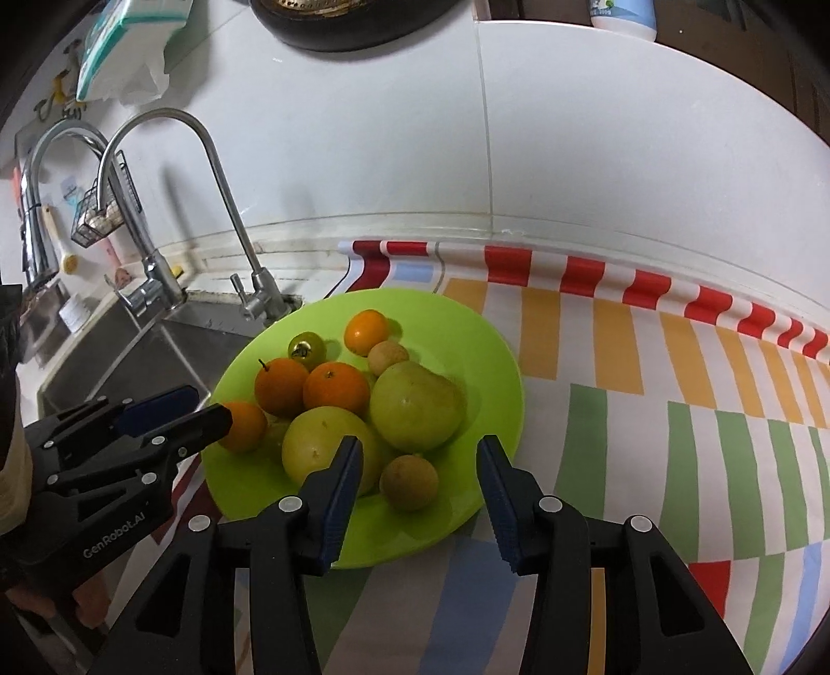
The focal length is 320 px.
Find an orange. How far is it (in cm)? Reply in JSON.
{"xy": [367, 329], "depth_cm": 22.3}
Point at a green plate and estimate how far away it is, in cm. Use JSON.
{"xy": [442, 334], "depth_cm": 23.4}
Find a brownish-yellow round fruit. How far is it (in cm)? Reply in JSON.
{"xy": [407, 479], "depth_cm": 13.6}
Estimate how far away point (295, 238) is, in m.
0.353
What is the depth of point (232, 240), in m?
0.397
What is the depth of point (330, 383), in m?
0.177
